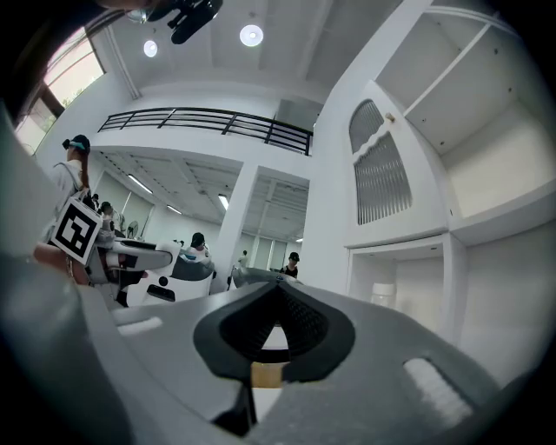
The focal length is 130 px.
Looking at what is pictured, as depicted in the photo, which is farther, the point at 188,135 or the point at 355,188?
the point at 188,135

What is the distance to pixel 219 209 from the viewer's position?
14.133 feet

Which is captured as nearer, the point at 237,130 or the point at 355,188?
the point at 355,188

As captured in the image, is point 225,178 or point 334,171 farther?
point 225,178

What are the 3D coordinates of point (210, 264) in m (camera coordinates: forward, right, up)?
(0.876, -0.502, -0.341)

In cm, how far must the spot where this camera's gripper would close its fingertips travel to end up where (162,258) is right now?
18.8

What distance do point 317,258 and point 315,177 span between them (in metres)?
1.022

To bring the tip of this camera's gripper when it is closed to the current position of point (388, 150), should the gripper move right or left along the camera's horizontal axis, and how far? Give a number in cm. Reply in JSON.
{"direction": "right", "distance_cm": 30.7}

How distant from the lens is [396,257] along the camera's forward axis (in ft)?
1.058

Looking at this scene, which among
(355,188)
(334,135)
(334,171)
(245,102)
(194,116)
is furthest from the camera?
(245,102)

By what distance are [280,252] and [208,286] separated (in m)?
5.303

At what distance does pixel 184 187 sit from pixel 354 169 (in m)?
4.095

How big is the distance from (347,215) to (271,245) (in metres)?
5.647

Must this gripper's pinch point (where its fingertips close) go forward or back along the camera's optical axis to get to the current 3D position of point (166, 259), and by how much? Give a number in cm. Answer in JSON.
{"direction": "forward", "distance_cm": 6.4}

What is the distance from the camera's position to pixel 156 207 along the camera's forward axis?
4874 millimetres

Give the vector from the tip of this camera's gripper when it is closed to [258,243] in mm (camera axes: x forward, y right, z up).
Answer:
(5673, -899, -1085)

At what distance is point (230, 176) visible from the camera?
2.489 m

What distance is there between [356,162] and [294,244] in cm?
593.8

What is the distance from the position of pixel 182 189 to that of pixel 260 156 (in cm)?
308.5

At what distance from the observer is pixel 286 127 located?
7.380 feet

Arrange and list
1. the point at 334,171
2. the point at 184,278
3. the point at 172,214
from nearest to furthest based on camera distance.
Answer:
the point at 184,278, the point at 334,171, the point at 172,214

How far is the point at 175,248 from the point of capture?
19.6cm

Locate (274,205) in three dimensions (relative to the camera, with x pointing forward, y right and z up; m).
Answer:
(3.381, -0.118, 0.336)

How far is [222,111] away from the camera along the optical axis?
207.6cm

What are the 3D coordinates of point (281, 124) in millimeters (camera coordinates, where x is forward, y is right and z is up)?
(2241, 64, 1828)

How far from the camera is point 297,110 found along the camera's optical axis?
2851 mm

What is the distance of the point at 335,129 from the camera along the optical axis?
1.196 meters
